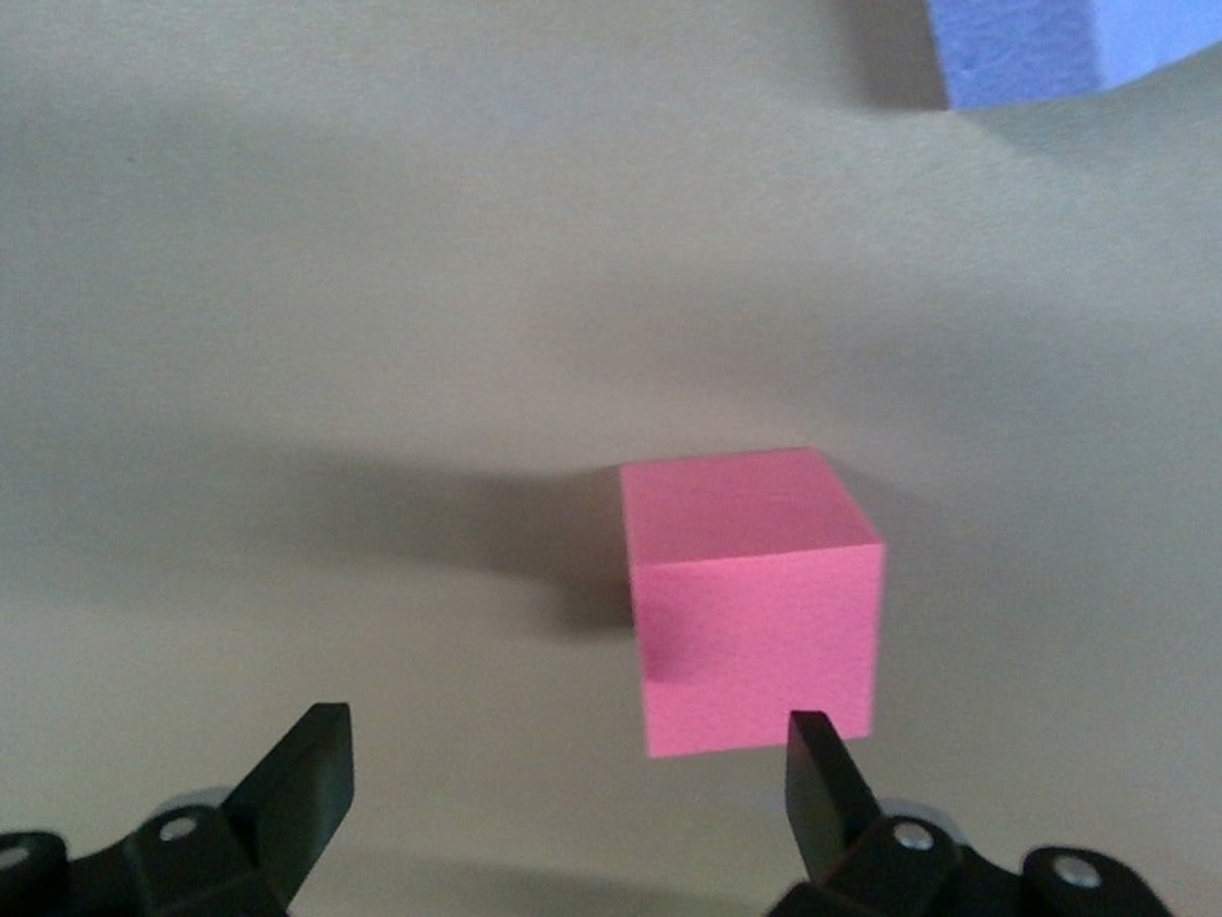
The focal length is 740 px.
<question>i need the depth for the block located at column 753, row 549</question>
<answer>Roughly 17.4cm from the viewpoint.</answer>
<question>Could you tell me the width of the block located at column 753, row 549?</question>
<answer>roughly 5.9cm</answer>
